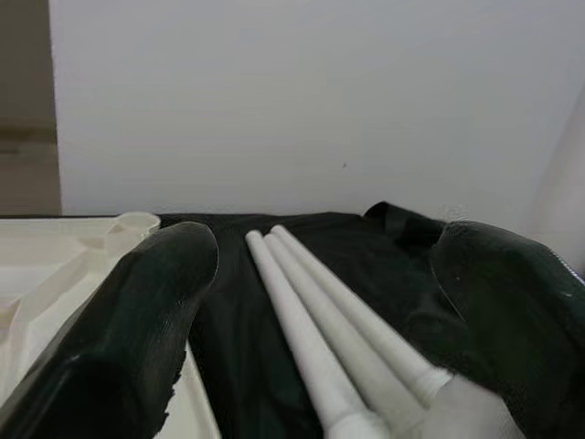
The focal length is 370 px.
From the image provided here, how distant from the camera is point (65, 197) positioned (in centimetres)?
54.6

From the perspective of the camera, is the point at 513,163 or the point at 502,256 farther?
the point at 513,163

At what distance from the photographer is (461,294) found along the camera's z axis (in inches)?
3.53

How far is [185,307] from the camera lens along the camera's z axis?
0.251 ft

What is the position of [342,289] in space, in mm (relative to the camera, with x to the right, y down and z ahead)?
(56, 88, 457)

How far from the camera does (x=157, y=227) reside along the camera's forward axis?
0.566 m

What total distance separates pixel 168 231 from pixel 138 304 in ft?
0.096

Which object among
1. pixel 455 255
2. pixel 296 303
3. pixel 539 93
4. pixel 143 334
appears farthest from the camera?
pixel 539 93

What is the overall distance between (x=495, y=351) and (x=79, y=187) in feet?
1.979

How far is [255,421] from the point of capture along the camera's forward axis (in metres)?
0.308

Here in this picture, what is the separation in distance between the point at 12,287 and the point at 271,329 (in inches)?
10.99

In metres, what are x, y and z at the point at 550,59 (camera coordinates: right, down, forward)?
(0.553, -0.345, 0.805)

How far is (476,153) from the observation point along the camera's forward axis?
82.0cm

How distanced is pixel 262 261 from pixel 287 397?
222 millimetres

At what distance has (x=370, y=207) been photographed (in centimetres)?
79.6

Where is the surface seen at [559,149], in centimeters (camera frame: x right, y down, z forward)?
(63.2, -16.5, 88.7)

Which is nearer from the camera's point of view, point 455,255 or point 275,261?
point 455,255

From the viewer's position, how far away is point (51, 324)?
1.180 ft

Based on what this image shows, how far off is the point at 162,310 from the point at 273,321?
15.09 inches

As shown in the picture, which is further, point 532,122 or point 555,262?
point 532,122

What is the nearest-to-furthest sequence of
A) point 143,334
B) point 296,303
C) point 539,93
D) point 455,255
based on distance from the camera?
point 143,334 < point 455,255 < point 296,303 < point 539,93

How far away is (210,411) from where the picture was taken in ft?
0.986
